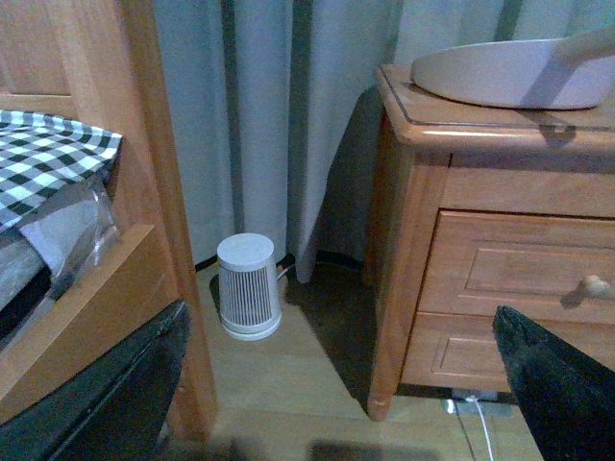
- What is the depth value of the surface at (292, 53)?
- about 27 in
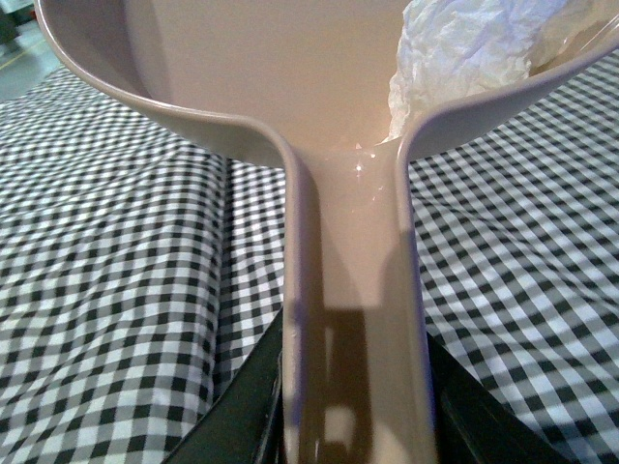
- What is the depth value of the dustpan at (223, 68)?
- about 7 in
